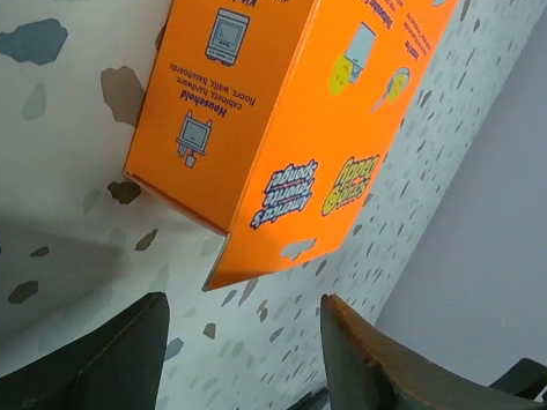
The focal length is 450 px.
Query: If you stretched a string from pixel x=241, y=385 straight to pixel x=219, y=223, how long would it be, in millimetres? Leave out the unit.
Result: 231
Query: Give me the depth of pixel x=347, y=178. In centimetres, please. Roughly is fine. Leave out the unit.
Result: 17
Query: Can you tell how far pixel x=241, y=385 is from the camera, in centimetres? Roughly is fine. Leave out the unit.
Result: 31
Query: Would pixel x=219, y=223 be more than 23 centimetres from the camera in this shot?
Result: No
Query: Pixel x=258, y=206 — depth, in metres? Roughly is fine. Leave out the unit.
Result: 0.12
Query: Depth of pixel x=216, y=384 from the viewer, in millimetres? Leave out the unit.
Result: 272
